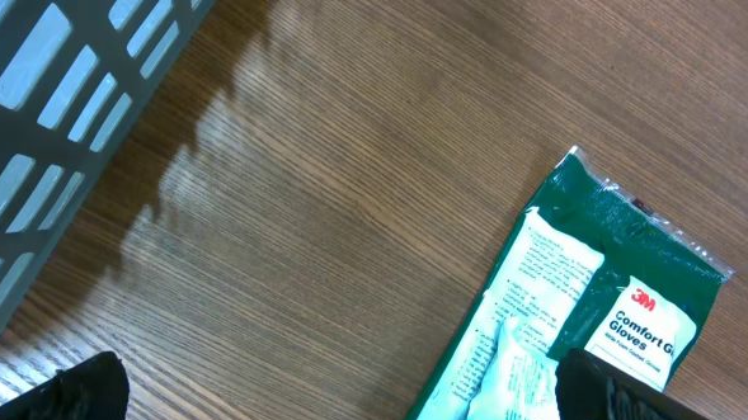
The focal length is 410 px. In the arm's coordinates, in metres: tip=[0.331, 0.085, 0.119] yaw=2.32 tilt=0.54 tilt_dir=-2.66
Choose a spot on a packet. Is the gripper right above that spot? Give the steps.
Packet: at (605, 278)
Spot straight below the gripper: (303, 306)
Gap right in the picture ≈ 0.176 m
Gap up in the picture ≈ 0.015 m
Picture right, in the arm's axes = (cos(yaw), sin(yaw)) = (cos(2.32), sin(2.32)) = (-0.681, 0.732)
Picture up, in the arm's axes = (-sin(yaw), cos(yaw)) = (-0.732, -0.681)
Move = gap right × picture right + gap up × picture up = 0.176 × (-0.681, 0.732) + 0.015 × (-0.732, -0.681) = (-0.131, 0.119) m
New position = tip + move = (0.331, 0.085) + (-0.131, 0.119) = (0.200, 0.204) m
Length of the move = √((-0.131)² + 0.119²) = 0.177 m
Lined up (within 0.02 m)? 0.177 ≥ 0.02, so no
